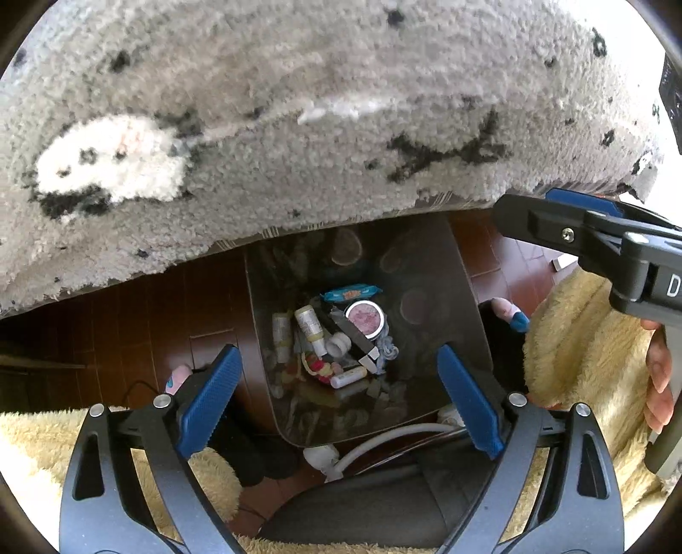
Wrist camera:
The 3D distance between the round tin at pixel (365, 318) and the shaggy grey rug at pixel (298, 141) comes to 33 cm.
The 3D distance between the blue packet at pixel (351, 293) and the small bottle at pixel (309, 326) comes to 8 cm.
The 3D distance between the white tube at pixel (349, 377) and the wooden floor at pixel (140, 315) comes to 41 cm.
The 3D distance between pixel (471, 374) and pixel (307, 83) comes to 13 cm.
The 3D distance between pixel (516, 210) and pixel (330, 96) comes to 9 cm.
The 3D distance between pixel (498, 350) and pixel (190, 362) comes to 53 cm.
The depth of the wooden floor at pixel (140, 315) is 40 cm.
